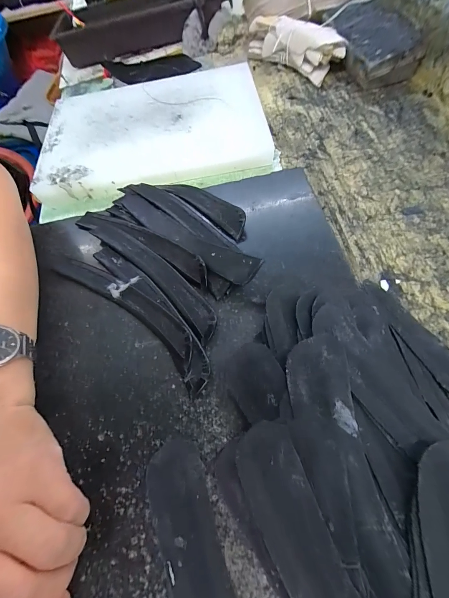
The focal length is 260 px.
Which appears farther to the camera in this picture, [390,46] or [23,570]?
[390,46]

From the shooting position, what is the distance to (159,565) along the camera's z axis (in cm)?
14.9

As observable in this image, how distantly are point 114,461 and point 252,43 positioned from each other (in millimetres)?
607

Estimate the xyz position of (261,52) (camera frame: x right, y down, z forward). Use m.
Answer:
(0.060, -0.393, 0.417)

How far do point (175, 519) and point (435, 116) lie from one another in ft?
1.594

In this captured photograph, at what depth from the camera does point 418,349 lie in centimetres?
19.0

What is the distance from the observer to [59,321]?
224mm

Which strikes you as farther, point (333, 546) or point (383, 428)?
point (383, 428)

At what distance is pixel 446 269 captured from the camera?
238 mm

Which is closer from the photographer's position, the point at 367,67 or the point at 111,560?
the point at 111,560

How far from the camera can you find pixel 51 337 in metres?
0.218

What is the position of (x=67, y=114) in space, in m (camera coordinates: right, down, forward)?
(-0.229, -0.270, 0.380)

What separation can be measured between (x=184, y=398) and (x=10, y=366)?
0.115m

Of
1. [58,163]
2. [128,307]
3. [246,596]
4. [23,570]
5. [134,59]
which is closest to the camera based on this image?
[23,570]

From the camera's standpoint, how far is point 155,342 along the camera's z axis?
0.208 m

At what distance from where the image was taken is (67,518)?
13.3 centimetres

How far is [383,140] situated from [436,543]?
378 millimetres

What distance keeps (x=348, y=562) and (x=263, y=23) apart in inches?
23.77

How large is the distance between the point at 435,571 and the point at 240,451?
0.328 ft

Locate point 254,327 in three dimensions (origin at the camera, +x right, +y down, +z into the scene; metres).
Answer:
(0.023, 0.023, 0.203)

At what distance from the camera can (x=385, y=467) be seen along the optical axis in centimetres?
14.1

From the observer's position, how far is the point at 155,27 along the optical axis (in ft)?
1.446

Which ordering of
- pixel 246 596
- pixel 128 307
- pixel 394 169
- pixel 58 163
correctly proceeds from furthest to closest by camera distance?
pixel 58 163, pixel 394 169, pixel 128 307, pixel 246 596
